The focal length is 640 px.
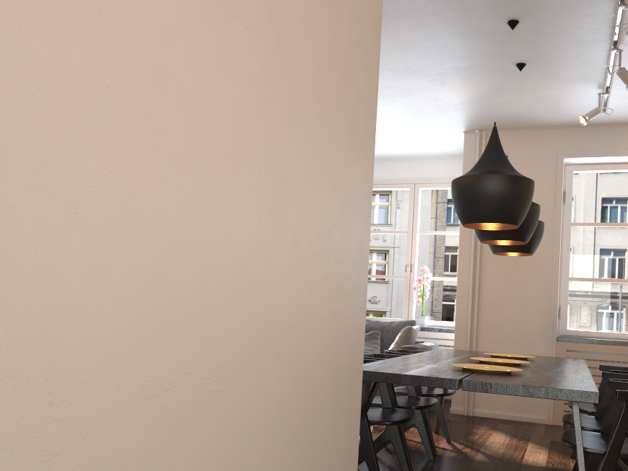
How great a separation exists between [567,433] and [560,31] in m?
2.53

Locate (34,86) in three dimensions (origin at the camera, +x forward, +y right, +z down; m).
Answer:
(0.50, -0.21, -0.11)

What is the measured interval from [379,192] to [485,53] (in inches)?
2387

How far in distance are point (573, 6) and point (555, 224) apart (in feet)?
8.56

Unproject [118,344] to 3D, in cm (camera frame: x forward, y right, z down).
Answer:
(59, -18, 10)

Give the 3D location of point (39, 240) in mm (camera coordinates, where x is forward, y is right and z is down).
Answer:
(502, -214, 4)

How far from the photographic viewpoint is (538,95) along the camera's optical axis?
5.29 m

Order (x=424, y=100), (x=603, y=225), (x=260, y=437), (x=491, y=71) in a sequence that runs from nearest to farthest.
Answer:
(x=260, y=437) → (x=491, y=71) → (x=424, y=100) → (x=603, y=225)

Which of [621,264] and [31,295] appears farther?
[621,264]

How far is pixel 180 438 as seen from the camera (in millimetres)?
681

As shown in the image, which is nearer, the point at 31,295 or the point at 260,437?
the point at 31,295

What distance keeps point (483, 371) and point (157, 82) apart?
9.06ft

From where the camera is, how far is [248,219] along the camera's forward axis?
2.70 ft

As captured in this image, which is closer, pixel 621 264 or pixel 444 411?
pixel 444 411

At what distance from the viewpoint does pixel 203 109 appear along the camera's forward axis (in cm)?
72

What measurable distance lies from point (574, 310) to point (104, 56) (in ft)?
186

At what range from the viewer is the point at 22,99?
489 mm

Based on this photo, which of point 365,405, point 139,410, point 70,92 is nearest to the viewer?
point 70,92

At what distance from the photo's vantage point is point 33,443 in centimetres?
49

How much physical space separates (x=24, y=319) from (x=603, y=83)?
17.1ft

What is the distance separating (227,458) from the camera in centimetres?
78

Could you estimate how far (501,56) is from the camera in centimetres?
457

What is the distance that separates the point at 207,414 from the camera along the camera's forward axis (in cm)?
73
